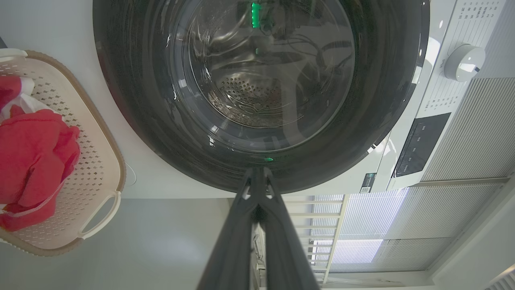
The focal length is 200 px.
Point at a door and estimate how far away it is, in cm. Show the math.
Pixel: (132, 100)
Edge pixels: (113, 96), (404, 96)
Size in the image = 404 - 113 = 291 px
Physical size ≈ 49.8 cm
Distance from the camera = focal length × physical size / size in the image = 200 × 49.8 / 291 = 34.2 cm
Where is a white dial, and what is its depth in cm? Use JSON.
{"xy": [464, 62], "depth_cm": 32.2}
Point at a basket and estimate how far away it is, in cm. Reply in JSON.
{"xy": [105, 169], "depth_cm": 43.0}
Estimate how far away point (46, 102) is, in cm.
33.8
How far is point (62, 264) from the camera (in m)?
0.435
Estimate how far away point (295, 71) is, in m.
0.374
